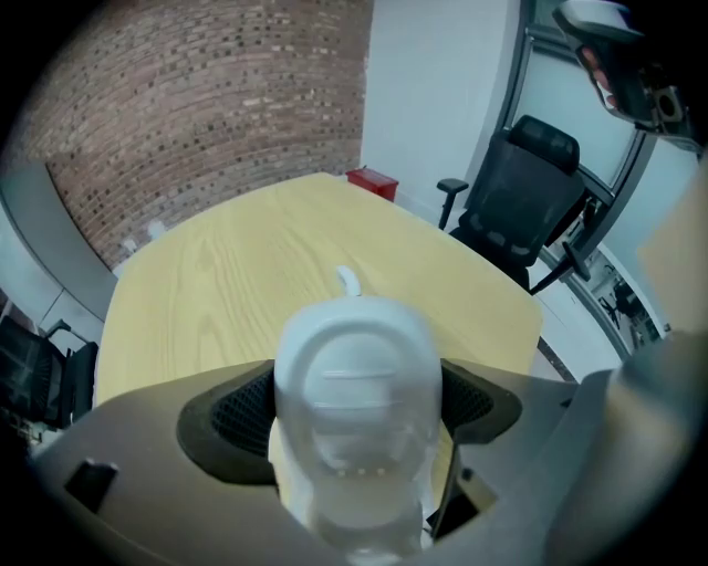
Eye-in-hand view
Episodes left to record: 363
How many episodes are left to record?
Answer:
363 episodes
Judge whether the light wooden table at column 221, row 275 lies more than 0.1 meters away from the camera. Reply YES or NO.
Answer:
YES.
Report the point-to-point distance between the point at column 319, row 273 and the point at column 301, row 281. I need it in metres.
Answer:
0.023 meters.
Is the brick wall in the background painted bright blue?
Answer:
No, the brick wall is a reddish-brown colour.
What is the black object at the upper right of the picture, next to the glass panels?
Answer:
It is an office chair with armrests.
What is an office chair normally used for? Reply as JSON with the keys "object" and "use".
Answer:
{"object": "office chair", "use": "sitting at a desk or table"}
